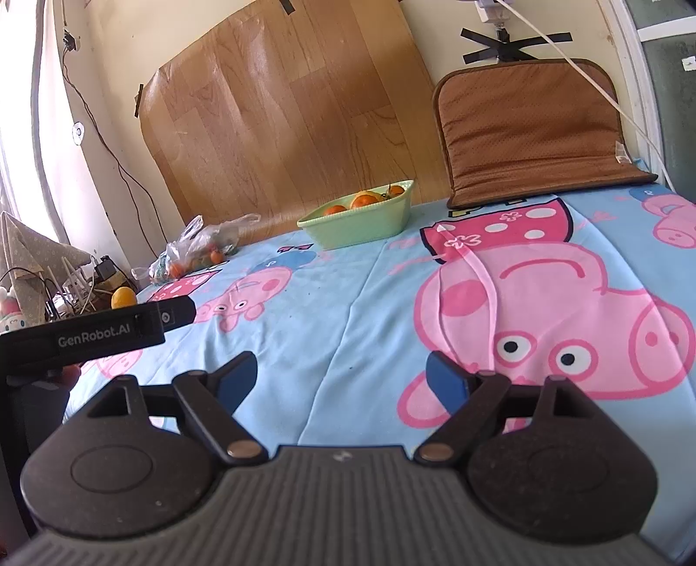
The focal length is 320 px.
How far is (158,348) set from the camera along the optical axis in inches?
15.26

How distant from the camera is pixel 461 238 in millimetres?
356

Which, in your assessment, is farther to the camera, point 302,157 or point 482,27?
point 302,157

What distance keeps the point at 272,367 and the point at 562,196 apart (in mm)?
423

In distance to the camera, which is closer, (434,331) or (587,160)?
(434,331)

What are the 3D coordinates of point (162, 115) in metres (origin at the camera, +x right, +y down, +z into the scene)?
(-0.484, -0.446, 0.708)

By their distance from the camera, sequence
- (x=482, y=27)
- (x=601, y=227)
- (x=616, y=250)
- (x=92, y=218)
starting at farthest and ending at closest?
1. (x=92, y=218)
2. (x=482, y=27)
3. (x=601, y=227)
4. (x=616, y=250)

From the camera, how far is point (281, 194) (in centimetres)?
73.5

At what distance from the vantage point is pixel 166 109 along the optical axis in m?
0.695

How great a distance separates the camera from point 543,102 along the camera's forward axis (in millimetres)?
433

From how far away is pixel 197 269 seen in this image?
70.7cm

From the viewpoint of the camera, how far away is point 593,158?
0.430 metres

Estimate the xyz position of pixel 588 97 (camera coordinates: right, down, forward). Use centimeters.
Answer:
(45.7, -33.4, 39.2)

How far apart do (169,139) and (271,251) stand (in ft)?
1.588

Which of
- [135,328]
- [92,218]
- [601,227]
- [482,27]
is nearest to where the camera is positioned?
[135,328]

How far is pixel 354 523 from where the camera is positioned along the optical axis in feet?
0.128

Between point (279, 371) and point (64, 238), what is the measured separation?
126.1 centimetres

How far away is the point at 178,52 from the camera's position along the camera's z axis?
61.1 cm

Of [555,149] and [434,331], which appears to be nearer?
[434,331]

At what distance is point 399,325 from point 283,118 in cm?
55.3

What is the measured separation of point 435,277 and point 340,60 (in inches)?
18.85

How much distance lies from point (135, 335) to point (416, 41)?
63.0 cm

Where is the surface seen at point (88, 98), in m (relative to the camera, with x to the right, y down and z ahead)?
(-0.805, -0.578, 0.680)
